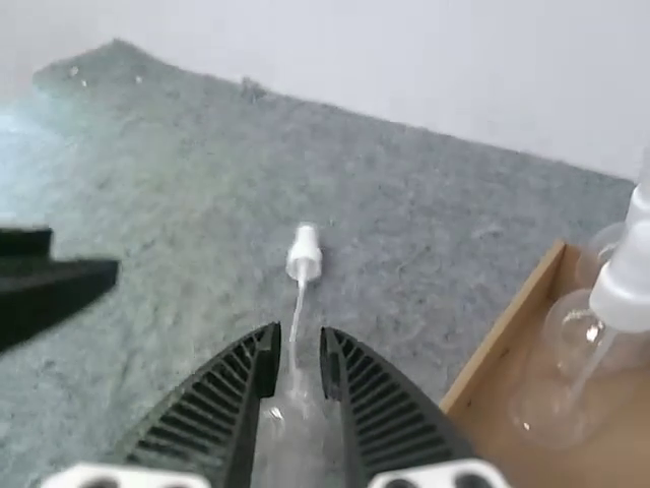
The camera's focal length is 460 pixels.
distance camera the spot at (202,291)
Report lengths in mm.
Approximately 358 mm.
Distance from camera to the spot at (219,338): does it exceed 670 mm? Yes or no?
No.
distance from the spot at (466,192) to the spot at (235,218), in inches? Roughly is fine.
Approximately 9 in.
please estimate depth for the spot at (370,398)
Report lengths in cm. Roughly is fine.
Approximately 10 cm.
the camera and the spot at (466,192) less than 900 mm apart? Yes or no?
Yes.
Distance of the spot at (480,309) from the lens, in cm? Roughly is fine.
Approximately 35 cm.
